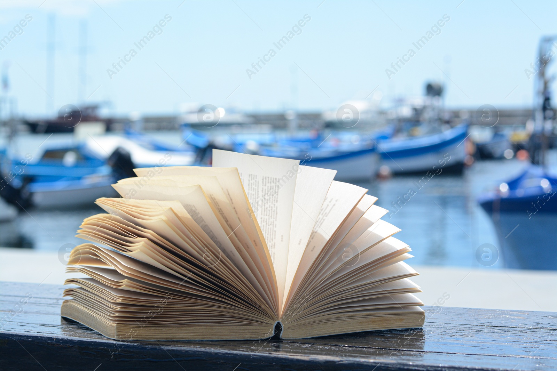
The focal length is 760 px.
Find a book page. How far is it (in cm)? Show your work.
Location: (267, 200)
Endpoints: (253, 155), (282, 301)
Size in the image = √((282 − 253)² + (301 − 155)²) = 149 px
Real size ≈ 10.2 cm
Distance from the camera = focal length × real size ÷ size in the image = 760 × 10.2 ÷ 149 = 52.0 cm
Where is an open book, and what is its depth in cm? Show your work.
Location: (239, 255)
Endpoints: (69, 258), (409, 255)
Size in the image = √((409 − 69)² + (258 − 255)²) = 340 px
Real size ≈ 23.2 cm
Distance from the camera = focal length × real size ÷ size in the image = 760 × 23.2 ÷ 340 = 51.9 cm
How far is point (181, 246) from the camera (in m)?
0.520
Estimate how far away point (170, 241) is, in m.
0.521
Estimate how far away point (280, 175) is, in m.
0.522
